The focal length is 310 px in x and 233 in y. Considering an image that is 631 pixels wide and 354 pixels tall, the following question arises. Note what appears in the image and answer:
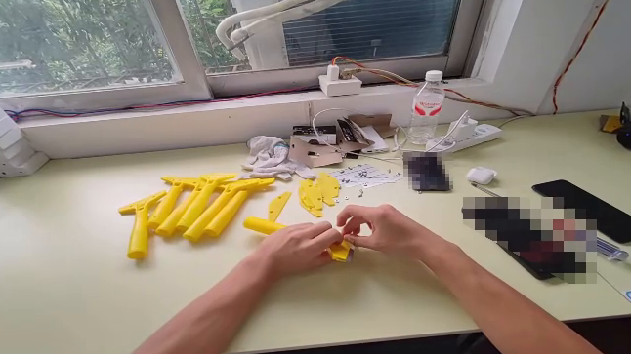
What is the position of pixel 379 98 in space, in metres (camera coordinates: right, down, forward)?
(0.160, -0.264, 0.770)

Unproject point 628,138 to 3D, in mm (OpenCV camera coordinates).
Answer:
(670, -113, 697)

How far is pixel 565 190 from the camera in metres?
0.601

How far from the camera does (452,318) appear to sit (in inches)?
15.94

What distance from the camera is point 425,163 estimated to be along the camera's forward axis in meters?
0.770

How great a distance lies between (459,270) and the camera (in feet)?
1.321

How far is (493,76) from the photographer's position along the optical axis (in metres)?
0.761

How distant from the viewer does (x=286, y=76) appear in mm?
793

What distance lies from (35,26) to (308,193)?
155.4 centimetres

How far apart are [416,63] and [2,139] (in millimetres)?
1055

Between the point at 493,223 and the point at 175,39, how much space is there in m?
0.787

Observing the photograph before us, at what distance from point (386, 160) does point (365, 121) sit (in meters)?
0.158

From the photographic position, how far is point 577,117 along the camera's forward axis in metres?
0.861

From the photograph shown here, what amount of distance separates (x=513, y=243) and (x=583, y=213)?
17.9cm

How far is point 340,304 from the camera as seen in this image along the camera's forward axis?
16.88 inches

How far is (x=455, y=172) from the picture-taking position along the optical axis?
645 mm

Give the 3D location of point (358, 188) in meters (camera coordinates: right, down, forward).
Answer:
(0.084, 0.030, 0.633)
